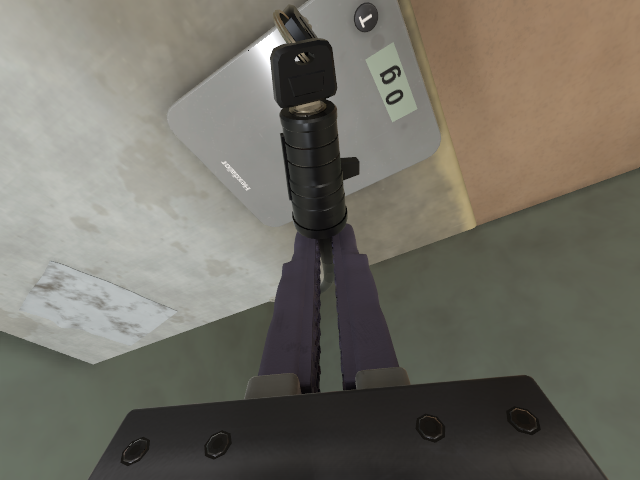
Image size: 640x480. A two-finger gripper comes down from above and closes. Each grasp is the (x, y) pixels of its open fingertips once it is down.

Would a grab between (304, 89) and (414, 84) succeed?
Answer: No

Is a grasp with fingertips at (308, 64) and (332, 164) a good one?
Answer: No

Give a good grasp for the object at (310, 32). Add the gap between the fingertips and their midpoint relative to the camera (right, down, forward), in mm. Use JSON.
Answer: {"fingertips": [[259, 121], [385, 118]], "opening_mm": 52, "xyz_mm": [1, -49, 124]}

